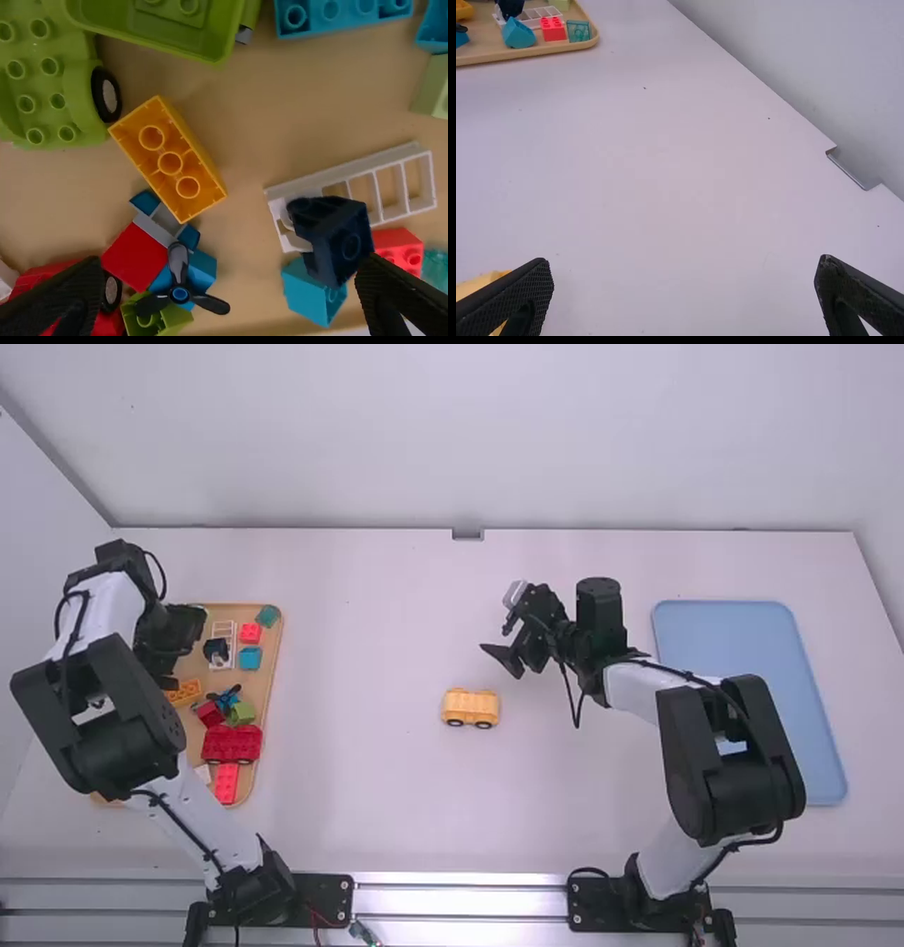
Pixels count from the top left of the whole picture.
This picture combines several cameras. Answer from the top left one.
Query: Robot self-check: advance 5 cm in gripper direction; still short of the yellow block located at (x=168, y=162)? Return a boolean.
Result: True
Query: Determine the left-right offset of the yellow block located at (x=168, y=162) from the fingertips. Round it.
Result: Left by 0.03 m
